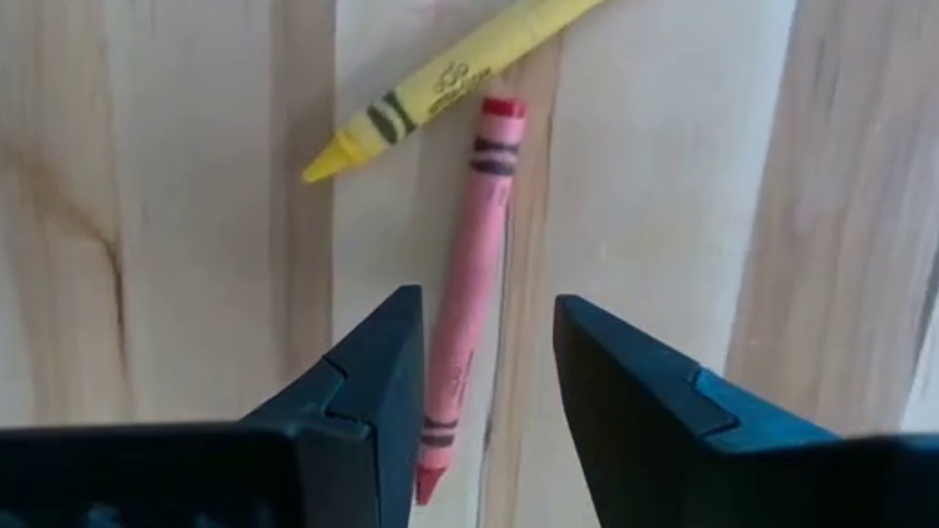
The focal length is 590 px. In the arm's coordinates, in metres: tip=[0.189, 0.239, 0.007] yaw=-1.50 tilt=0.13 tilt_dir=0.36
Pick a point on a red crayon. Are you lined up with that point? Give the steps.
Red crayon: at (470, 280)
Spot straight below the gripper: (498, 288)
Offset right in the image ~ -0.007 m
Offset up in the image ~ 0.002 m
Image right, in the arm's axes = (cos(yaw), sin(yaw)) = (cos(-1.50), sin(-1.50)) = (0.071, -0.997)
Image up, in the arm's axes = (-sin(yaw), cos(yaw)) = (0.997, 0.071)
Move = offset right * image right + offset up * image up = -0.007 * (0.071, -0.997) + 0.002 * (0.997, 0.071) = (0.001, 0.007) m
New position = tip + move = (0.189, 0.239) + (0.001, 0.007) = (0.190, 0.246) m
Distance to move = sqrt(0.001**2 + 0.007**2) = 0.007 m
Lined up (within 0.02 m)? 0.007 < 0.02, so yes
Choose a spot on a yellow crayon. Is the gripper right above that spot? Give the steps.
Yellow crayon: at (519, 22)
Spot straight below the gripper: (498, 288)
Offset right in the image ~ 0.003 m
Offset up in the image ~ 0.053 m
Image right, in the arm's axes = (cos(yaw), sin(yaw)) = (cos(-1.50), sin(-1.50)) = (0.071, -0.997)
Image up, in the arm's axes = (-sin(yaw), cos(yaw)) = (0.997, 0.071)
Move = offset right * image right + offset up * image up = 0.003 * (0.071, -0.997) + 0.053 * (0.997, 0.071) = (0.053, 0.001) m
New position = tip + move = (0.189, 0.239) + (0.053, 0.001) = (0.242, 0.240) m
Distance to move = sqrt(0.053**2 + 0.001**2) = 0.053 m
Lined up (within 0.02 m)? 0.053 >= 0.02, so no
